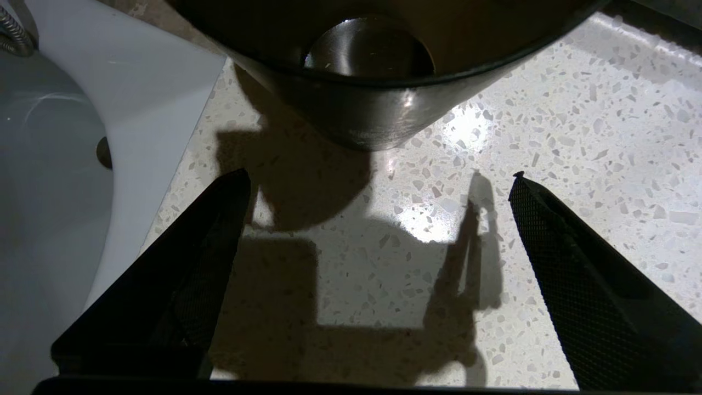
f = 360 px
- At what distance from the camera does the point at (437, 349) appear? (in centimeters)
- roughly 15.4 centimeters
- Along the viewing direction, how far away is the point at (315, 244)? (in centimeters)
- roughly 15.7 centimeters
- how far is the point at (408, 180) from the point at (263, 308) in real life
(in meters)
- roughly 0.085 meters
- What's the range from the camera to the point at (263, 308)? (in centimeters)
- roughly 15.6 centimeters
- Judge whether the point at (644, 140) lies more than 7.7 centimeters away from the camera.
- yes
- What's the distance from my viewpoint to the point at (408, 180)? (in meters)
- roughly 0.157 meters
